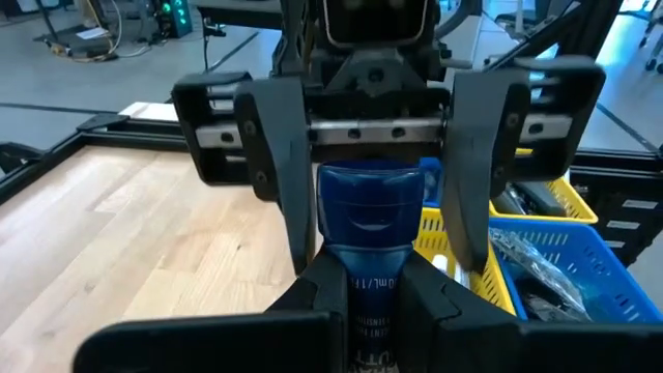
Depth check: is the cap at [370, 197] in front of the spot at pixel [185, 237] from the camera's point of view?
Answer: yes
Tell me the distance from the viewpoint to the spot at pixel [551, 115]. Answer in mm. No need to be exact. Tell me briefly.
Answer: I'd estimate 147 mm.
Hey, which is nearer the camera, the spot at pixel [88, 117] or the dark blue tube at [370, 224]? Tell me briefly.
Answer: It's the dark blue tube at [370, 224].
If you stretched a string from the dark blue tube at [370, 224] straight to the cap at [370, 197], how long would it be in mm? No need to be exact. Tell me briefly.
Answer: Estimated: 6 mm.
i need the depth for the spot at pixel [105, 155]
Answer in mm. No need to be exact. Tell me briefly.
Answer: Roughly 539 mm from the viewpoint.
